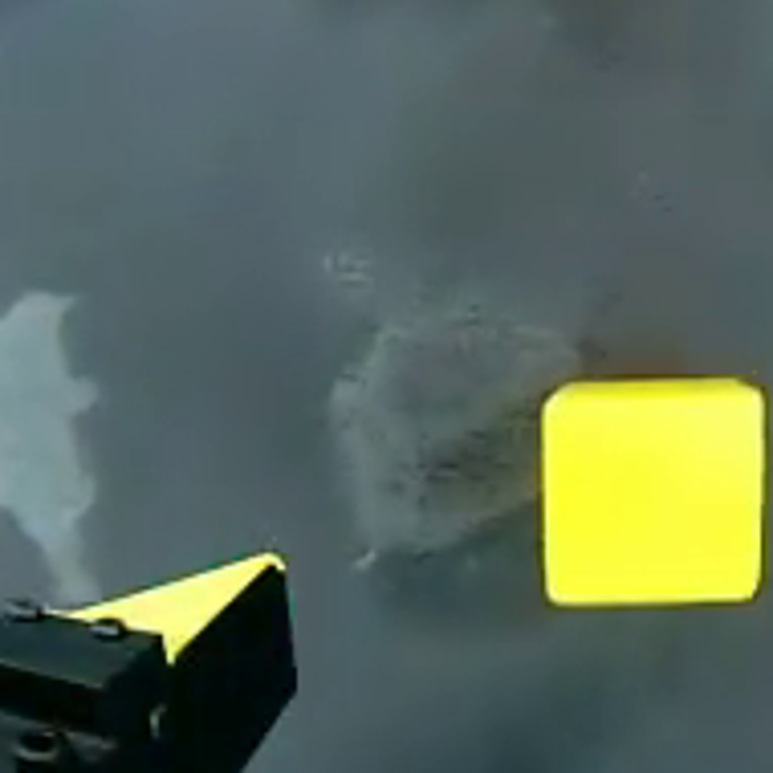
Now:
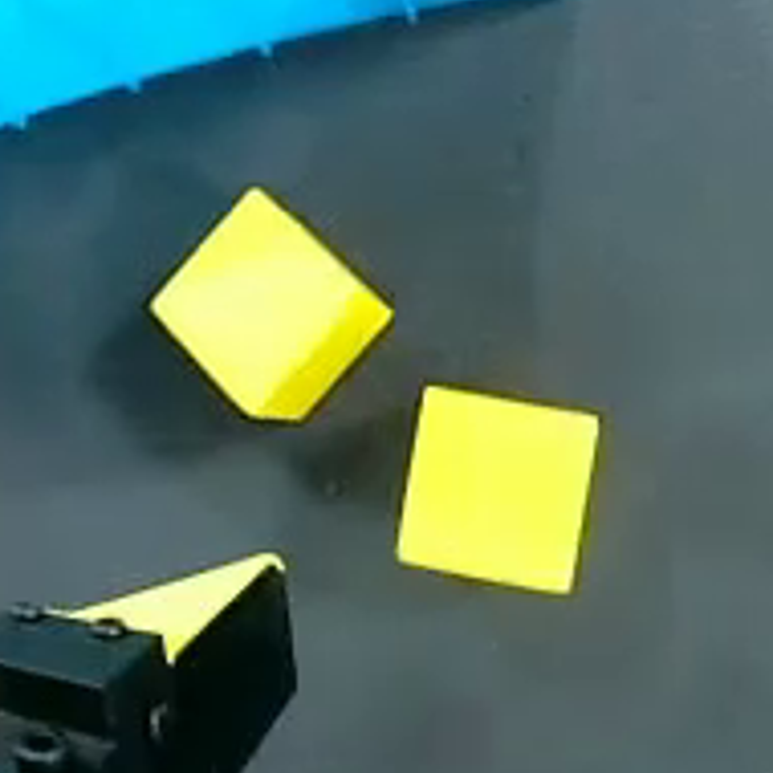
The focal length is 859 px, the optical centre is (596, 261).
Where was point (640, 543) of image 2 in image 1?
out of view
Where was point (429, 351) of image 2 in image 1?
out of view
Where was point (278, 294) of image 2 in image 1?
out of view
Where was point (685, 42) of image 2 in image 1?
out of view
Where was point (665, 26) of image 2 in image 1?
out of view
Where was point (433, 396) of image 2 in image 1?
out of view
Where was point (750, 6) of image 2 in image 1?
out of view
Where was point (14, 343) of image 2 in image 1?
out of view
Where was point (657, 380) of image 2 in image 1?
out of view
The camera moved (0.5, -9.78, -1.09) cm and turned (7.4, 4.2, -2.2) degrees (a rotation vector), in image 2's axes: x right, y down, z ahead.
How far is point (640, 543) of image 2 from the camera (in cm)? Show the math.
In image 1: out of view, so can't triangulate
Depth by eye ≈ 16.7 cm
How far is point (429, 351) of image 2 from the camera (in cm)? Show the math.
In image 1: out of view, so can't triangulate
Depth by eye ≈ 17.3 cm
